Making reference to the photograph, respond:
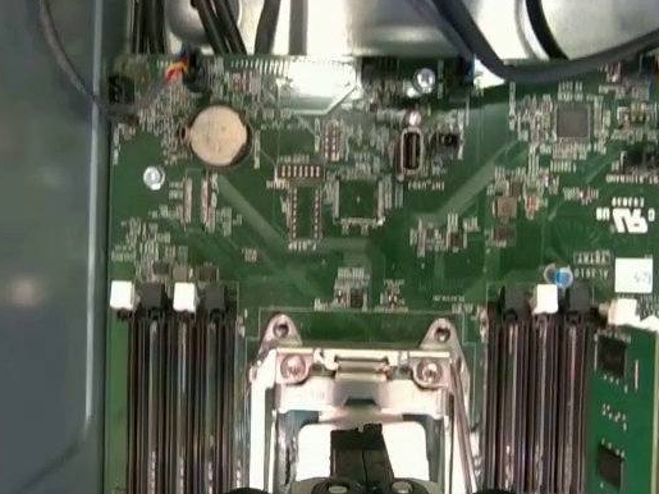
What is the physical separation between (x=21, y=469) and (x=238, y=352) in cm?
7.0

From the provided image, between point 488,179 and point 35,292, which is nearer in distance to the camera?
point 35,292

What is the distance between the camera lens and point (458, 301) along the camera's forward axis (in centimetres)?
17.7

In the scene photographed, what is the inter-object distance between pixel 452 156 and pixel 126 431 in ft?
0.491

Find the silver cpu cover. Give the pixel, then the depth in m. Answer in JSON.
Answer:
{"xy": [357, 380], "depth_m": 0.171}

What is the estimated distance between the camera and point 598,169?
17.5 centimetres

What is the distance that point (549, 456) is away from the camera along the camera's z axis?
173mm

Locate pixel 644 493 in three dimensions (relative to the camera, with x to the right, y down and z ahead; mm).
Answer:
(91, 71, 146)

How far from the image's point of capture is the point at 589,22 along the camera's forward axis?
0.618 ft

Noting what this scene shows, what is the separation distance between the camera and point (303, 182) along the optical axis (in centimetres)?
17.8

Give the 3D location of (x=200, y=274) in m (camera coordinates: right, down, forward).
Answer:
(-0.045, 0.010, 0.179)

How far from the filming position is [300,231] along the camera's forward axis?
178mm

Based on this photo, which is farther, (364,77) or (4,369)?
(364,77)

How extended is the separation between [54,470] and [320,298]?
0.098 m

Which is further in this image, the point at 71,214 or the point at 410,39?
the point at 410,39

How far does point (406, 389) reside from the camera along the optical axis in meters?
0.171

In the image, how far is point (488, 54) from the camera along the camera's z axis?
150mm

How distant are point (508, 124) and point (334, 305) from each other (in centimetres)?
8.7
